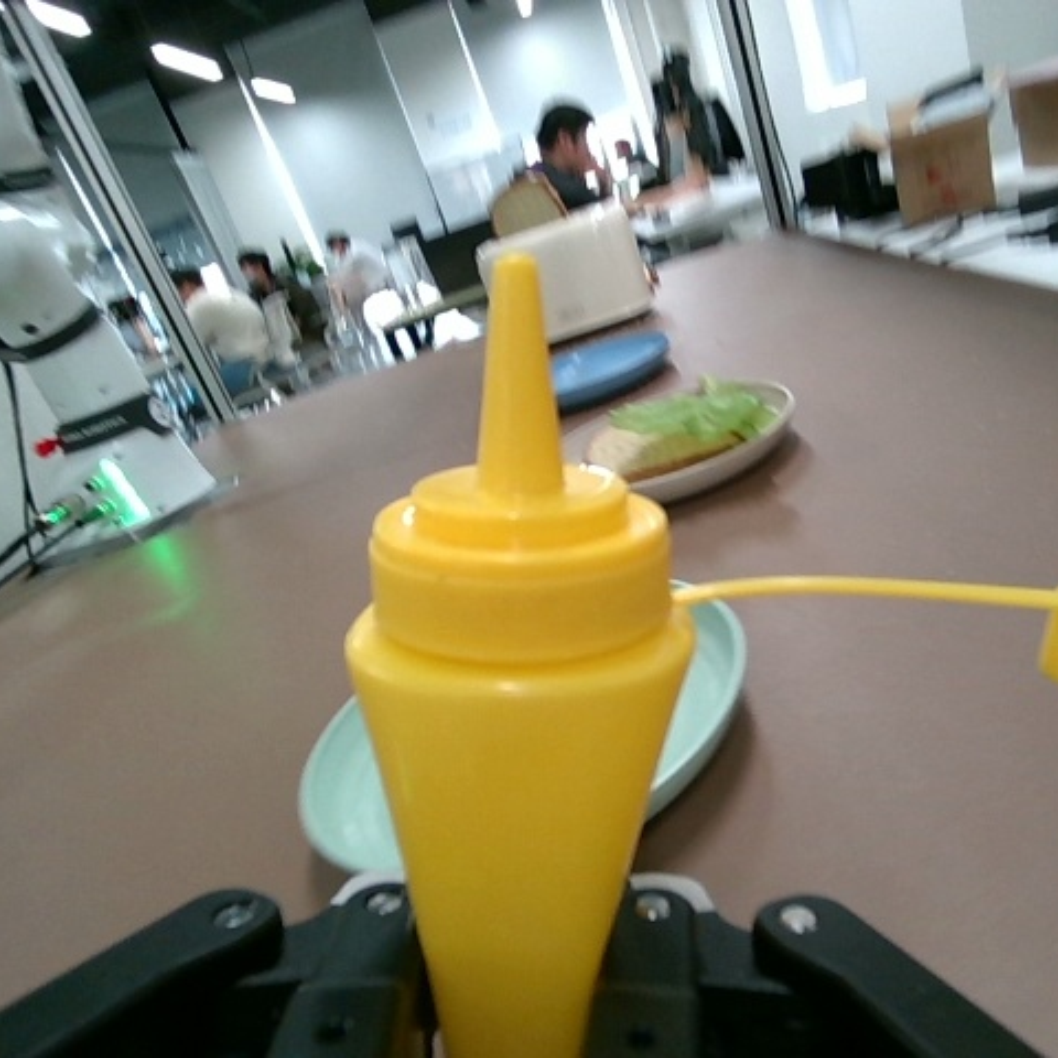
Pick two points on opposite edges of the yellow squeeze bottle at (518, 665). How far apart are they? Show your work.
True size ~ 4.4 cm
Opposite edges: (358, 620), (670, 708)
Size in pixels = sqrt((670 - 358)**2 + (708 - 620)**2) = 324 px
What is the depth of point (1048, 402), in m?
0.54
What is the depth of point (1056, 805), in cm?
26.1
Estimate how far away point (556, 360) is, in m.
1.08
